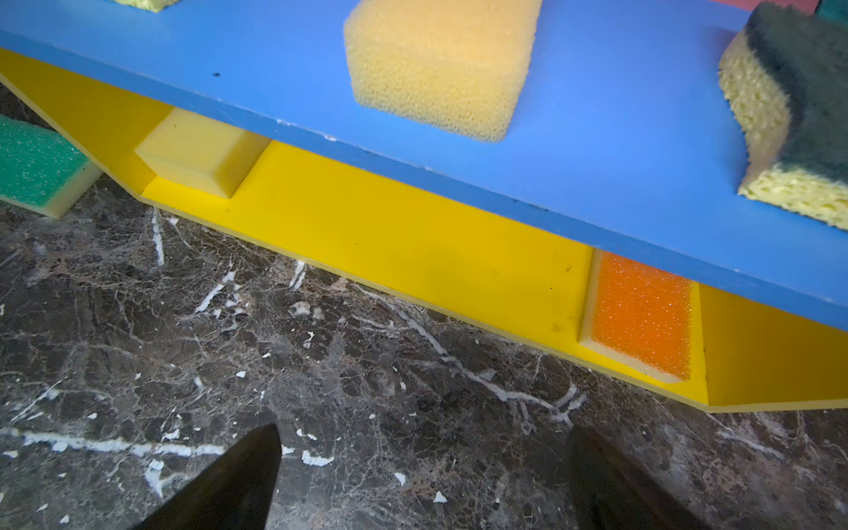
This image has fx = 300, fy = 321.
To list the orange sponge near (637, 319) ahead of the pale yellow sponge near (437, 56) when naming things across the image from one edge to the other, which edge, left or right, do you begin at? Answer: Right
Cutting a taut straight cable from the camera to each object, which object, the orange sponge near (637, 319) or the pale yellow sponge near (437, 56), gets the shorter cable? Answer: The pale yellow sponge
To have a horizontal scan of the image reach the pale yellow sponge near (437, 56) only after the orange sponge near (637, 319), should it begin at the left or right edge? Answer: Right
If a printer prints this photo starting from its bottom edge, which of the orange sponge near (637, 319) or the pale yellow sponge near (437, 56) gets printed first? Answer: The orange sponge
